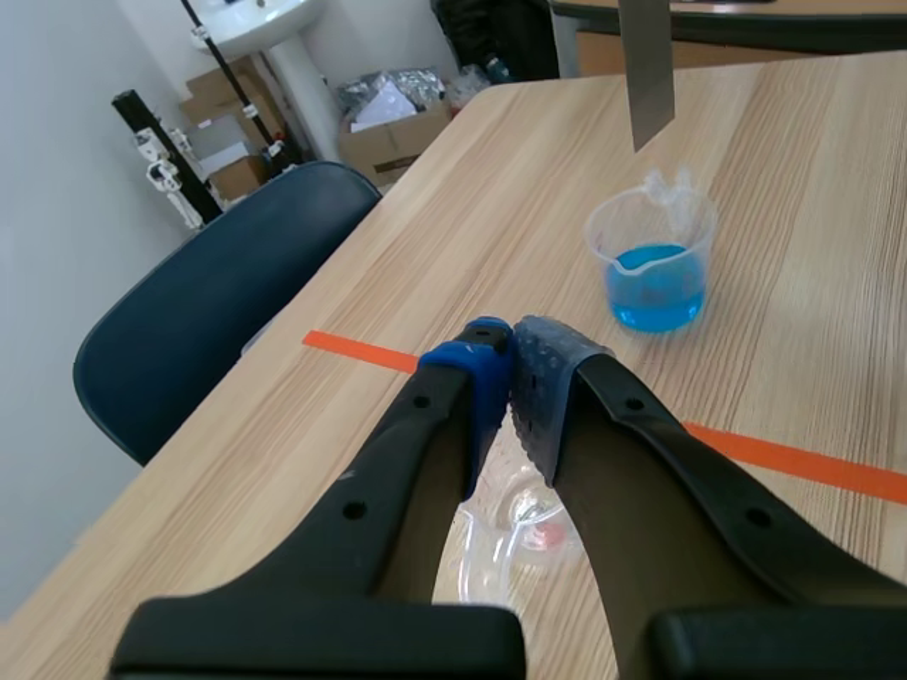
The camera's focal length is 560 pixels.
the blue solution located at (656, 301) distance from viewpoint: 41 cm
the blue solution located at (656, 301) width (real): 7 cm
